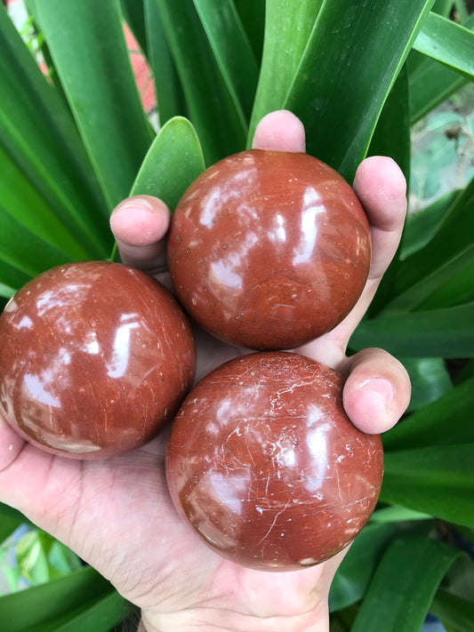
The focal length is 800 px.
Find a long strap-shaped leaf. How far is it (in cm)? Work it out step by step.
Position in the image: (171, 163)
Opposite edges: (155, 196), (189, 123)
Size in the image = √((189 − 155)² + (196 − 123)²) = 81 px
True size ≈ 2.8 cm
Distance from the camera = focal length × true size ÷ size in the image = 800 × 2.8 ÷ 81 = 27.7 cm
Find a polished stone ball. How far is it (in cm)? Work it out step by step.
Position in the image: (273, 462)
Opposite edges: (214, 370), (330, 556)
Size in the image = √((330 − 214)² + (556 − 370)²) = 219 px
True size ≈ 6.8 cm
Distance from the camera = focal length × true size ÷ size in the image = 800 × 6.8 ÷ 219 = 24.8 cm
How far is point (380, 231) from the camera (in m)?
0.29
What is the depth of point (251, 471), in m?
0.24
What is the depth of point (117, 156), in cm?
34.8
